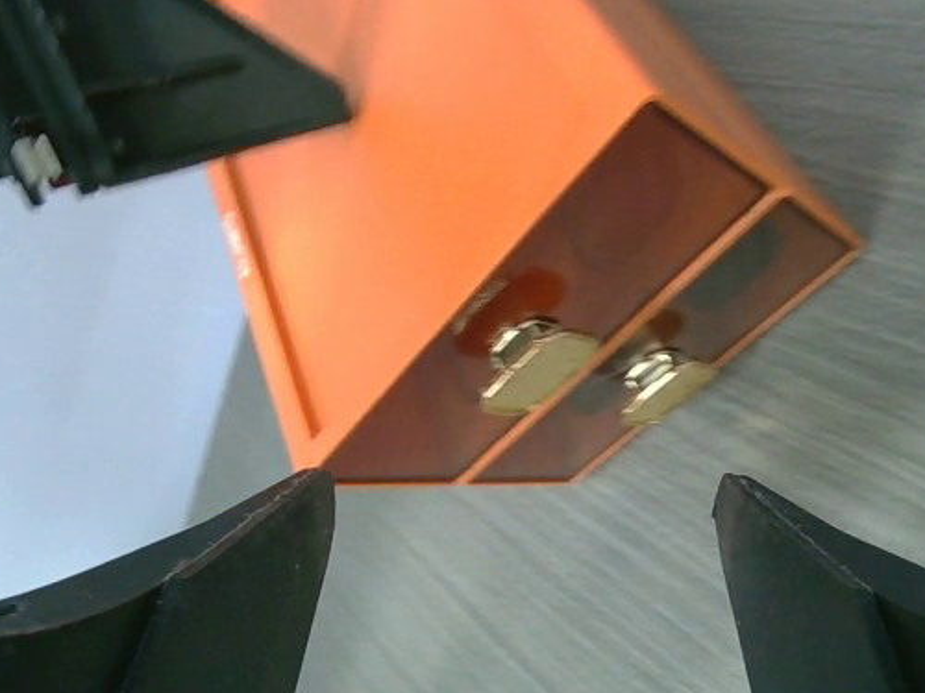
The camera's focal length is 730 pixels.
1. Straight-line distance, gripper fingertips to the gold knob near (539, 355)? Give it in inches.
Close to 2.6 inches.
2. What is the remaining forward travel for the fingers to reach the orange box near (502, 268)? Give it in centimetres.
6.1 centimetres along the approach axis.
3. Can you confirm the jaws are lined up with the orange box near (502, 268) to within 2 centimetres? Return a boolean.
True
